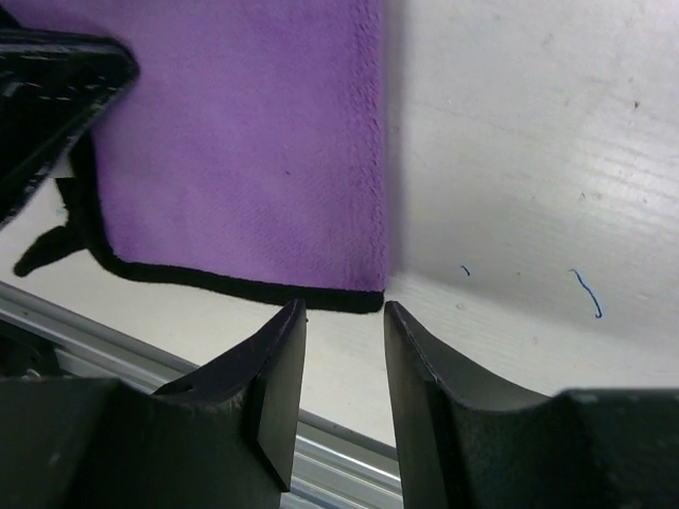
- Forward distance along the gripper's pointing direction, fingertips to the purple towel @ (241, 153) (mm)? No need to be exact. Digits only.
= 52
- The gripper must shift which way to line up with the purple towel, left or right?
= left
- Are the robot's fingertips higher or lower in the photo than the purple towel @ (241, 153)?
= lower
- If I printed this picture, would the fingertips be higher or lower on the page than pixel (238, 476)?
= higher
